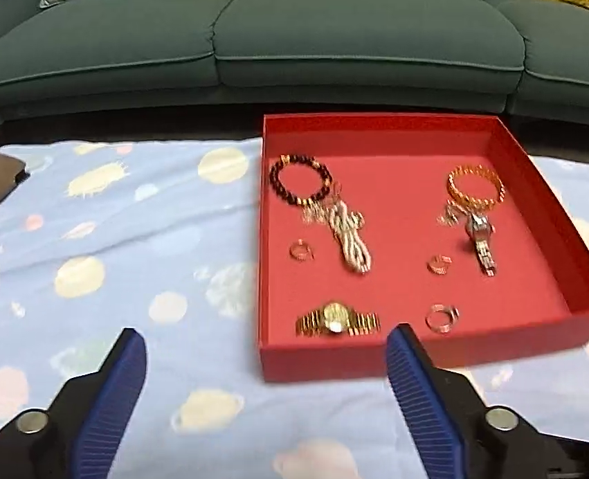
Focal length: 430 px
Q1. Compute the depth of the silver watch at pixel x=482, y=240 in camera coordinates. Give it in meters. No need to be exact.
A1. 0.33

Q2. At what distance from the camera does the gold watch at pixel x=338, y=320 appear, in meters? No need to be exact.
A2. 0.27

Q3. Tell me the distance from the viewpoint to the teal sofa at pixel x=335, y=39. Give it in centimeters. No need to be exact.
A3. 82

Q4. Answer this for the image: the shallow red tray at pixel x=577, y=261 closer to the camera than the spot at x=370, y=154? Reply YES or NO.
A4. YES

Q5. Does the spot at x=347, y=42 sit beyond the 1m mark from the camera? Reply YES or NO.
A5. NO

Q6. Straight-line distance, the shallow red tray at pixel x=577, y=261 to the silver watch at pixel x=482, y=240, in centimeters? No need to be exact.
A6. 8

